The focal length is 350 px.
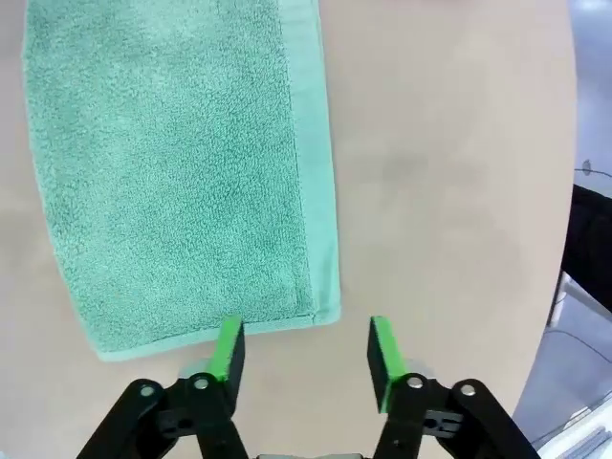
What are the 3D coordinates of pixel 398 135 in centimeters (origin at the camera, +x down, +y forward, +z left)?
(-5.9, 19.0, -5.2)

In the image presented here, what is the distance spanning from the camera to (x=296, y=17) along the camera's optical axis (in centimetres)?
16.1

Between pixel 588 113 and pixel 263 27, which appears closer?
pixel 263 27

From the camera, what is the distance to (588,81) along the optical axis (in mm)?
1150

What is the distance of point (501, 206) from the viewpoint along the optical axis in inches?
8.59

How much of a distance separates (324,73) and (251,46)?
0.137 feet

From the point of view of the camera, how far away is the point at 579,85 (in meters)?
1.147

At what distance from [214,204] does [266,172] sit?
0.033 m

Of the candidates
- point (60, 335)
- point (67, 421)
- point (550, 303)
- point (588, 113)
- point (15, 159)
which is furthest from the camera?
point (588, 113)

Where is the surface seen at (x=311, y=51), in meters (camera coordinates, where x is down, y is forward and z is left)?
(-0.099, 0.168, -0.002)

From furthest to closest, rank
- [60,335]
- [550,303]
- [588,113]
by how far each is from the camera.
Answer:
[588,113]
[550,303]
[60,335]

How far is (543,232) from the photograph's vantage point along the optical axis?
0.771ft

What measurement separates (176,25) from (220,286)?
152mm

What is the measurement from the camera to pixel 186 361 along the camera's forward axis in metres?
0.212

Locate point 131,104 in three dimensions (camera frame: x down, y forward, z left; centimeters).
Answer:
(-7.0, 16.0, 9.4)

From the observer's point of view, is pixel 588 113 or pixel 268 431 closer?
pixel 268 431

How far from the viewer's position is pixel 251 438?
244 mm

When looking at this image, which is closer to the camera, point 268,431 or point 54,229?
point 54,229

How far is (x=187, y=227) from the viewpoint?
0.608 ft

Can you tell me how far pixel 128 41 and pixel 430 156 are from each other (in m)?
0.187

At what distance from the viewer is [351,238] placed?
8.05 inches

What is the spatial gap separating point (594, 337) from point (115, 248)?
2527 millimetres

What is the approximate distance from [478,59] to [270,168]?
15.2cm
